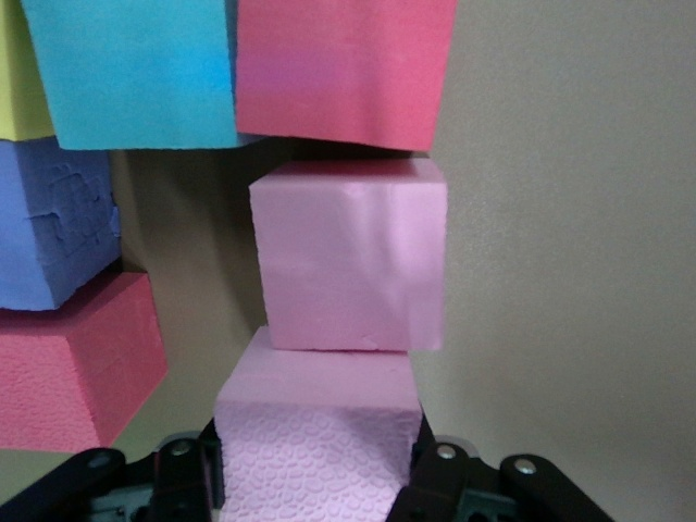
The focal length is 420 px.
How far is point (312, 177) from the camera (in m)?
0.135
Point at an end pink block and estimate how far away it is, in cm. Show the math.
Location: (315, 456)
Opposite edges: (215, 424), (420, 424)
Apparent span = 420 - 215 = 205 px
True span ~ 5.9 cm
Depth = focal length * true span / apparent span = 420 * 5.9 / 205 = 12.1 cm
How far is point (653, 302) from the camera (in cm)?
19.6
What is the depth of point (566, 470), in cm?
23.5
